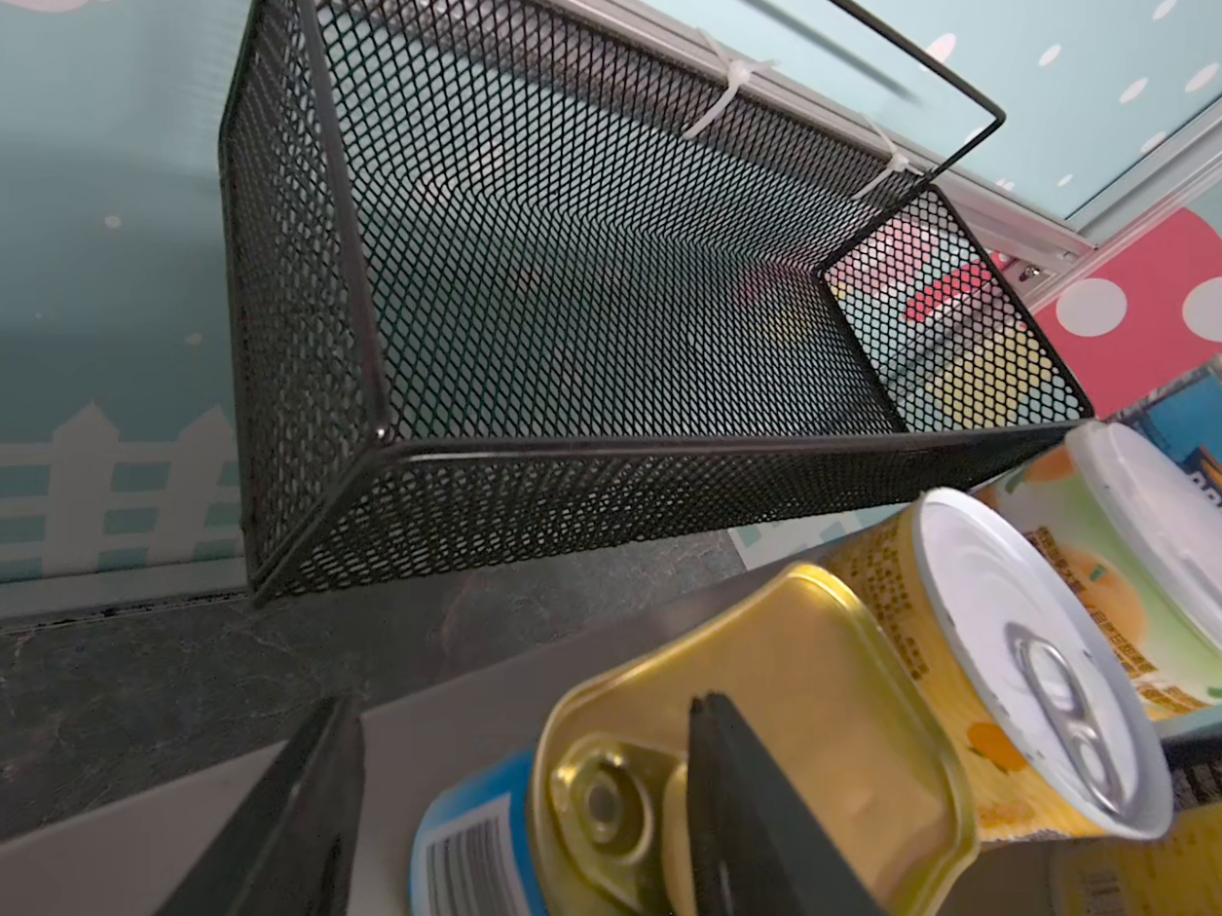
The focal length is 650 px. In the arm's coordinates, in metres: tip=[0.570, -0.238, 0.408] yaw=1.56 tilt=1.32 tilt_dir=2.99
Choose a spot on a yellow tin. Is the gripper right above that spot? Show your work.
Yellow tin: at (604, 843)
Going straight down, the gripper lands at: (421, 802)
Error right in the image ≈ 0.009 m
Error up in the image ≈ -0.013 m
Image right, in the arm's axes = (cos(yaw), sin(yaw)) = (cos(1.56), sin(1.56)) = (0.011, 1.000)
Image up, in the arm's axes = (-sin(yaw), cos(yaw)) = (-1.000, 0.011)
Move = error right · image right + error up · image up = 0.009 · (0.011, 1.000) + (-0.013) · (-1.000, 0.011) = (0.013, 0.009) m
Goal = tip + move = (0.570, -0.238) + (0.013, 0.009) = (0.583, -0.229) m
Length of the move = √(0.013² + 0.009²) = 0.016 m
Lined up (within 0.02 m)? 0.016 < 0.02, so yes
